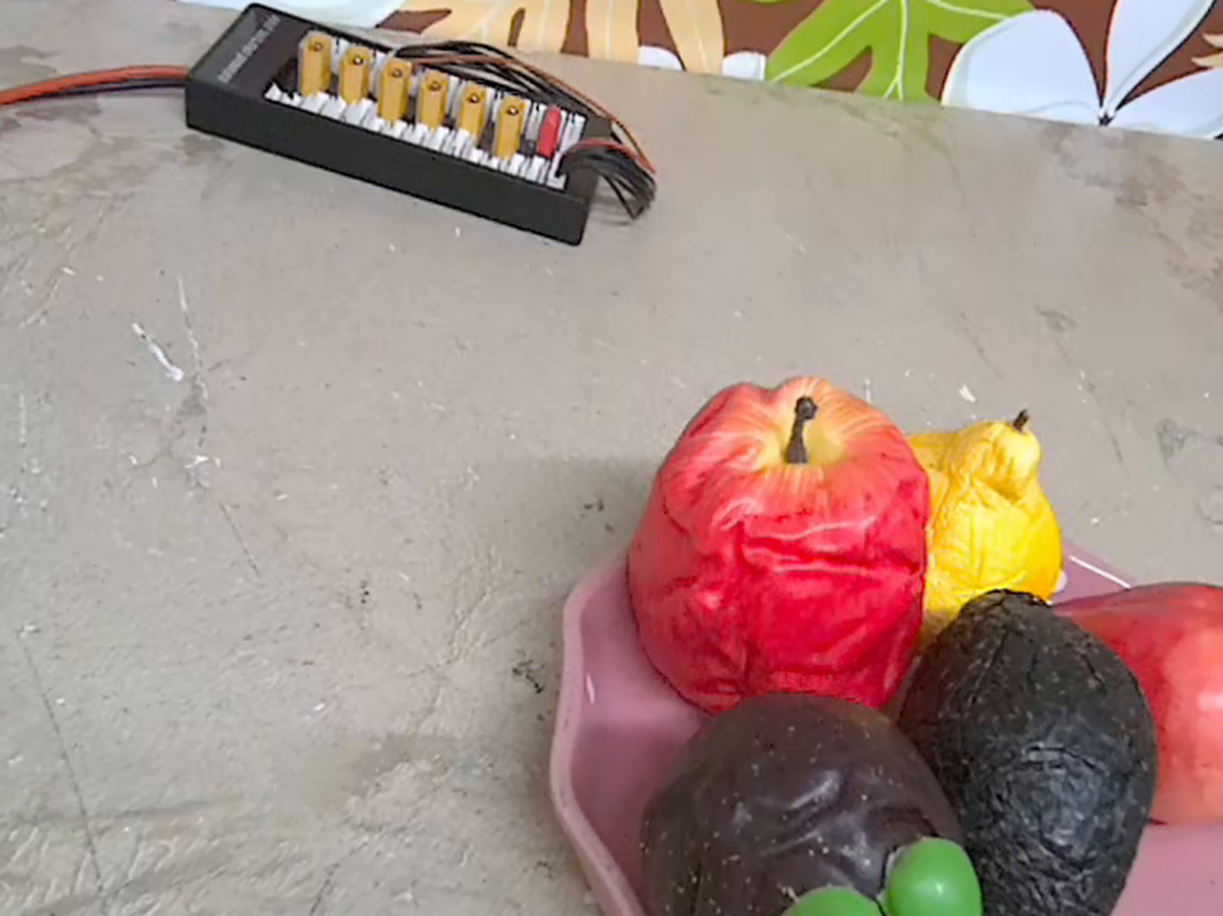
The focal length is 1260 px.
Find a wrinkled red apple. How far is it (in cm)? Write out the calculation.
Position in the image: (780, 539)
Endpoints: (633, 544), (926, 544)
Size in the image = 926 - 633 = 293 px
True size ≈ 6.3 cm
Distance from the camera = focal length * true size / size in the image = 1260 * 6.3 / 293 = 27.1 cm
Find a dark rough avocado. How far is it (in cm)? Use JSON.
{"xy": [1031, 735], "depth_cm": 25.3}
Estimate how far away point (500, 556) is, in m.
0.333
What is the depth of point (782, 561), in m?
0.260
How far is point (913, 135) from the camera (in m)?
0.614
